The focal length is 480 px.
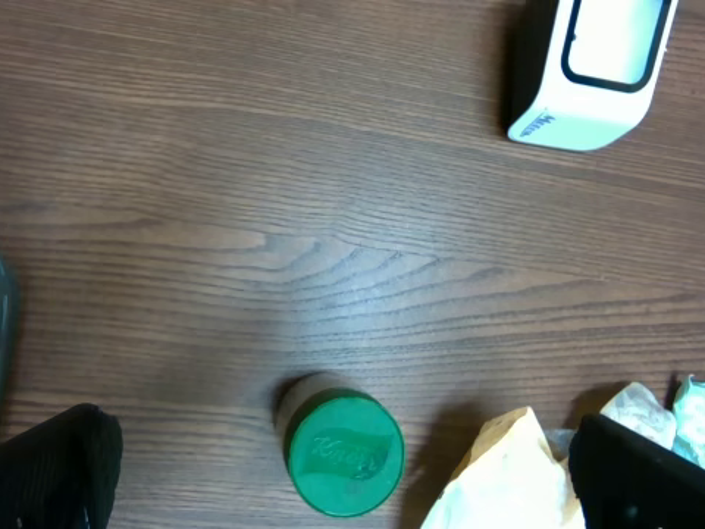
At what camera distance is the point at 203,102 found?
0.34 meters

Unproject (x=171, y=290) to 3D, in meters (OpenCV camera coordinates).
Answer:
(-0.125, 0.018, 0.324)

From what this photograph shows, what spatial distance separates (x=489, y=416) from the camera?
0.37 m

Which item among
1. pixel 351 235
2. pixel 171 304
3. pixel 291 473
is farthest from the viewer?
pixel 351 235

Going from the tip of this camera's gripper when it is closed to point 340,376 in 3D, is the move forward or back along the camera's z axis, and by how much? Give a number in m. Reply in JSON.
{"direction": "forward", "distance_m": 0.250}

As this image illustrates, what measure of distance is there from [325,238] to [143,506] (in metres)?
0.22

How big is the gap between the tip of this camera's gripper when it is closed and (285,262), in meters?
0.25

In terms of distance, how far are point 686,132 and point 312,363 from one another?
15.36 inches

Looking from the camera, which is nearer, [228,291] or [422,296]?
[228,291]

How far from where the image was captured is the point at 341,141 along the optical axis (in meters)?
0.36

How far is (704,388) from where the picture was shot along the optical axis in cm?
39.6

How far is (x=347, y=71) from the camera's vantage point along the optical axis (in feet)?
1.20

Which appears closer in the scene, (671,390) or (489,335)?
(489,335)

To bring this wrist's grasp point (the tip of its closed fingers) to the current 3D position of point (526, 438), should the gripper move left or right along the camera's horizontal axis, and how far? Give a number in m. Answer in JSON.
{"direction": "right", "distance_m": 0.120}

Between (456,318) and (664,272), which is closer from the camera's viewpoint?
(456,318)

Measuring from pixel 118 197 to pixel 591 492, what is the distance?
321 millimetres

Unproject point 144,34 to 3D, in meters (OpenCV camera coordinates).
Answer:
(-0.148, -0.163, 0.333)

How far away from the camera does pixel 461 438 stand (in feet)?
1.19

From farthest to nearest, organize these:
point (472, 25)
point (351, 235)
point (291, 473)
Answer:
point (472, 25), point (351, 235), point (291, 473)

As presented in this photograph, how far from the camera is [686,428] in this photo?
0.39 meters

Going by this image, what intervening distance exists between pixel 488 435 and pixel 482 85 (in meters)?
0.27

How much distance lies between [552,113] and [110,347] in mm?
347

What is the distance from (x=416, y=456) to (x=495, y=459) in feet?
0.20

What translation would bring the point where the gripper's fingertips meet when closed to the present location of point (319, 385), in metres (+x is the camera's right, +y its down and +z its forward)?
(-0.018, 0.044, 0.214)

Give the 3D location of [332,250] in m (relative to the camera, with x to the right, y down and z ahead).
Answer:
(-0.015, -0.010, 0.351)

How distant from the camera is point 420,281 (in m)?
0.36

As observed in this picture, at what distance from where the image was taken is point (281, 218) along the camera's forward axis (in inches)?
13.57
